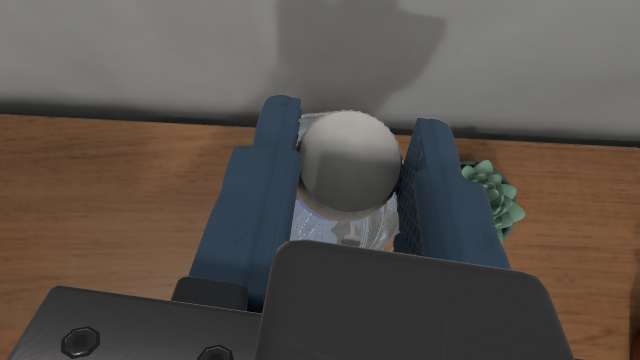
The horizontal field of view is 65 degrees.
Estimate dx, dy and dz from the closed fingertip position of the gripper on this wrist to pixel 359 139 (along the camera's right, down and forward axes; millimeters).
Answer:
(2, -2, -2)

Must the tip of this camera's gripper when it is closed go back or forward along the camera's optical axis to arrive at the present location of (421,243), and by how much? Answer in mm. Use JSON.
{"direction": "back", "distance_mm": 37}

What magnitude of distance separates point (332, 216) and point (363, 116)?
3.3 centimetres

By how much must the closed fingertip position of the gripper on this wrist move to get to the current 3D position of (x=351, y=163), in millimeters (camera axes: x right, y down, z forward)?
(0, 6, -4)

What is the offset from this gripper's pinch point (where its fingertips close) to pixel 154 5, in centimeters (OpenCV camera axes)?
(-11.3, -9.8, 15.7)

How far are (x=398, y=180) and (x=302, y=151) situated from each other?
31mm

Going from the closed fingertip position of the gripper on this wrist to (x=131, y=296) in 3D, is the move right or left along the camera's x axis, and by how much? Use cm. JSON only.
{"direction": "left", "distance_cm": 3.7}

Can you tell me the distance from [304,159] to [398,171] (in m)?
0.029

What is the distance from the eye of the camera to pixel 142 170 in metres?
0.504

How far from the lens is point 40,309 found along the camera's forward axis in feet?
0.227

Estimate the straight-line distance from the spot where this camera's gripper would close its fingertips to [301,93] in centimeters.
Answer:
30.9

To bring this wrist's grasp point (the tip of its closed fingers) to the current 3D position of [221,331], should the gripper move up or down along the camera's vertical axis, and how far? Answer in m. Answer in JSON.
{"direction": "down", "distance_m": 0.032}

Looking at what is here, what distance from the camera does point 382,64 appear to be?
1.278ft

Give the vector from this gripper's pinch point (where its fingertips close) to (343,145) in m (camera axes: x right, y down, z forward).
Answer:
(-0.003, 0.000, -0.003)

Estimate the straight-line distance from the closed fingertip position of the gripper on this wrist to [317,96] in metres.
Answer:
0.314

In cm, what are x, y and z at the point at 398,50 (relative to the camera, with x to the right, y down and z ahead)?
(5.7, -9.3, 36.5)

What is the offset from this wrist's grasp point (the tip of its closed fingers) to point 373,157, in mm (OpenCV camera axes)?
(7, 4, -3)

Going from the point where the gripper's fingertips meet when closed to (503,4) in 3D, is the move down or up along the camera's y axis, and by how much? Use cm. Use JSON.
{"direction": "up", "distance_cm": 9.3}

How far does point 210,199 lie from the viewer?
504 millimetres

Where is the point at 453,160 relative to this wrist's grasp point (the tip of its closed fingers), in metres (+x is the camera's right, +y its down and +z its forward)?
(0.025, 0.006, -0.024)
